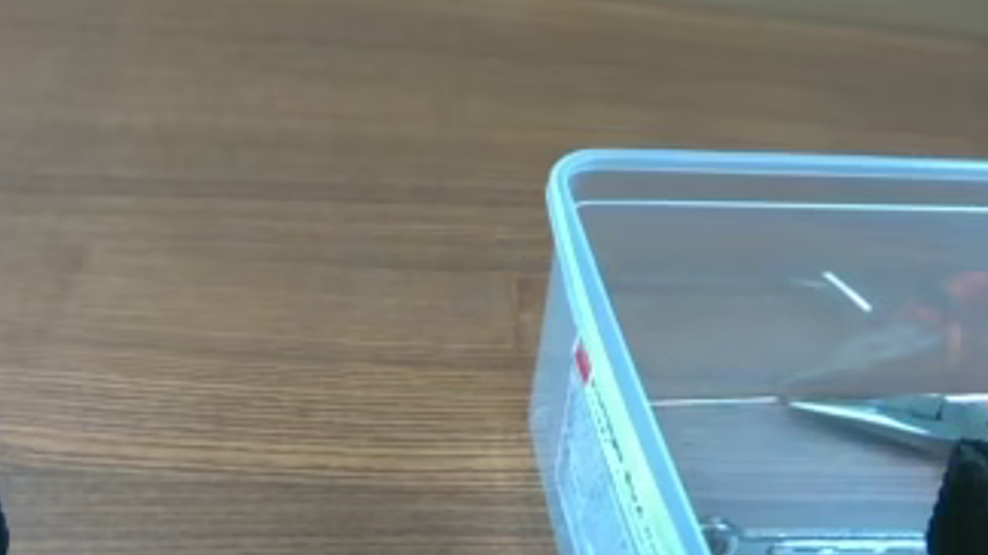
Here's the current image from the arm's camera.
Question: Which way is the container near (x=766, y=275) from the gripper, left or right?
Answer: right

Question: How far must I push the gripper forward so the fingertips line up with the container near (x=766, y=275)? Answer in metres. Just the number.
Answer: 0.203

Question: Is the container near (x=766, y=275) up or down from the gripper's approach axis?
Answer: down

